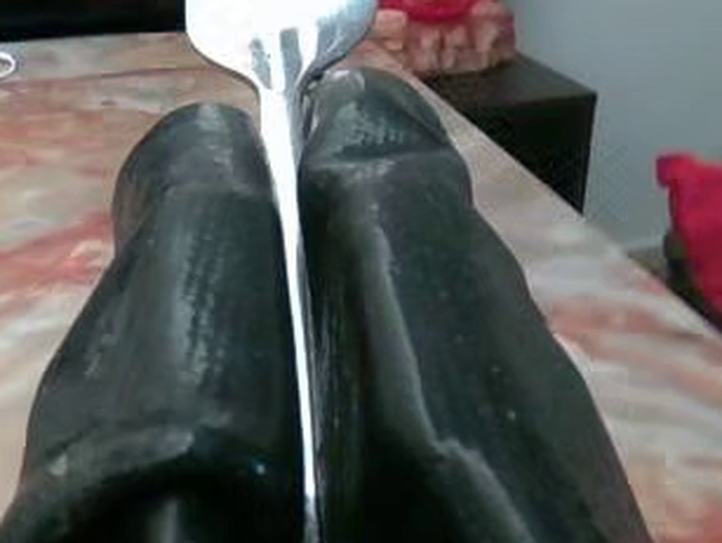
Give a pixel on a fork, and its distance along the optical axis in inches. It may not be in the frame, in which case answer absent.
(x=281, y=10), 4 in
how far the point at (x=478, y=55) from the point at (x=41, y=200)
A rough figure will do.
37 in
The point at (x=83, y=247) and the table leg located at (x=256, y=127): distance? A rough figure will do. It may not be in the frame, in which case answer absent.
absent
